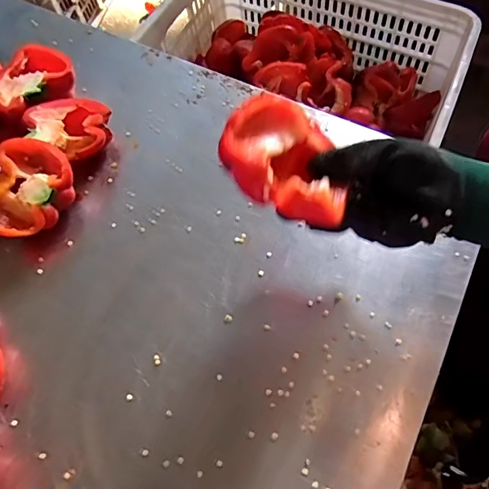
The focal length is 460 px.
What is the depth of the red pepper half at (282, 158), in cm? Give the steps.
Opposite edges: (234, 108), (340, 226)
Actual size ≈ 12.3 cm
Size in pixels = √((340 - 234)² + (226 - 108)²) = 159 px
Distance from the camera = focal length · actual size / size in pixels = 460 · 12.3 / 159 = 35.6 cm
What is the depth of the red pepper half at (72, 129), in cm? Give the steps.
Opposite edges: (22, 118), (110, 118)
Actual size ≈ 9.8 cm
Size in pixels = 110 - 22 = 88 px
Distance from the camera = focal length · actual size / size in pixels = 460 · 9.8 / 88 = 51.2 cm
